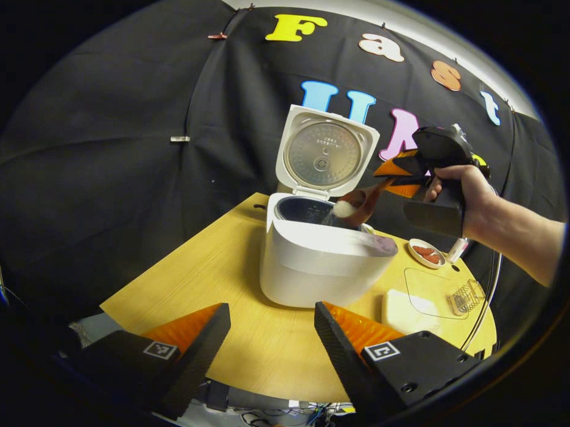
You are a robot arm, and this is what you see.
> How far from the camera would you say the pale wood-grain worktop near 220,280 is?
14.0 inches
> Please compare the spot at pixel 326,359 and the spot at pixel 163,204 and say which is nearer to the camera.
The spot at pixel 326,359
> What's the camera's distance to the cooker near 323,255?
10.1 inches
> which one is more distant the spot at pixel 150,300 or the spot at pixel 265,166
The spot at pixel 265,166
